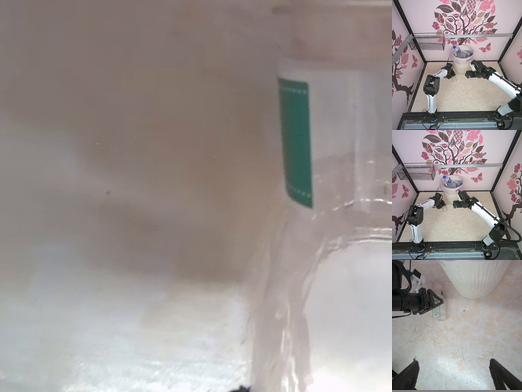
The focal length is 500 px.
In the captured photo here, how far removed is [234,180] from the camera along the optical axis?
0.394ft

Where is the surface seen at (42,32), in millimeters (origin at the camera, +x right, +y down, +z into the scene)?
(-27, -30, 112)

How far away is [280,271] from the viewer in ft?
0.409

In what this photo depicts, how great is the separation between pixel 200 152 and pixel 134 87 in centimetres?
1.8

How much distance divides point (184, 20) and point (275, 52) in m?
0.019

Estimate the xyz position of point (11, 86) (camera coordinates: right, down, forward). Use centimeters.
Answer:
(-3.2, -2.0, 11.5)

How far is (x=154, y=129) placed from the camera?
11.7 cm

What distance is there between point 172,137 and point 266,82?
2.3 cm

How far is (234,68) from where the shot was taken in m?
0.113

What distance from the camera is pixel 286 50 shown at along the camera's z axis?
0.111 metres

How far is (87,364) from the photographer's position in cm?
13.3

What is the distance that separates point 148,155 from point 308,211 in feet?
0.119

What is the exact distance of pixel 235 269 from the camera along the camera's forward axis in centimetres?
12.7

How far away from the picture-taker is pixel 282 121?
0.376ft

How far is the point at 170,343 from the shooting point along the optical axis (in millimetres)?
132

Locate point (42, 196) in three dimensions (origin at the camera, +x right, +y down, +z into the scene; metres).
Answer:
(-0.028, -0.001, 0.121)
